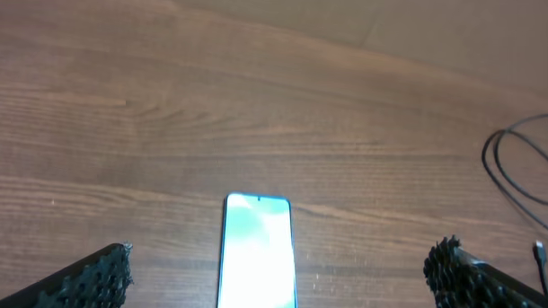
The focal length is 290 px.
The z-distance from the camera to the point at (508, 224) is 17.3 inches.
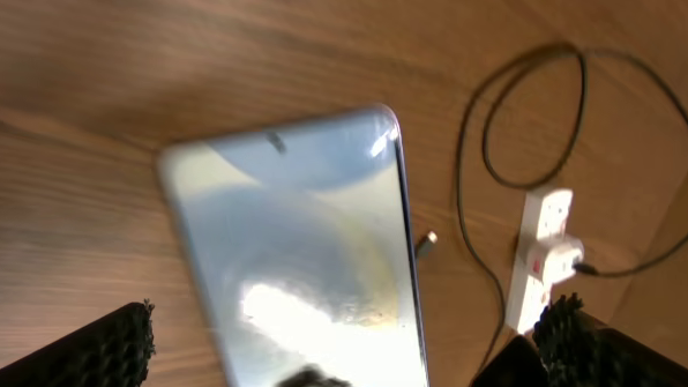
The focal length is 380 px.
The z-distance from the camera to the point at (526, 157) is 17.3 inches.
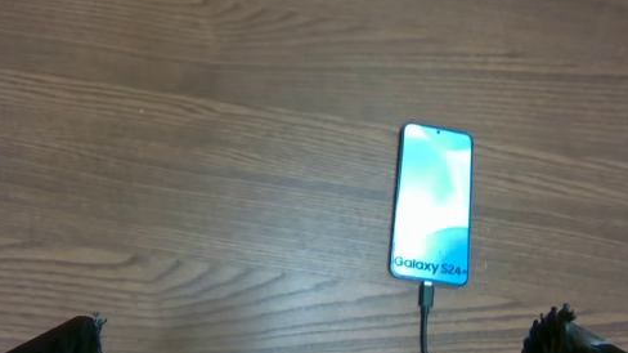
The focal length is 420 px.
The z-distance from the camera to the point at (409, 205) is 16.2 inches.
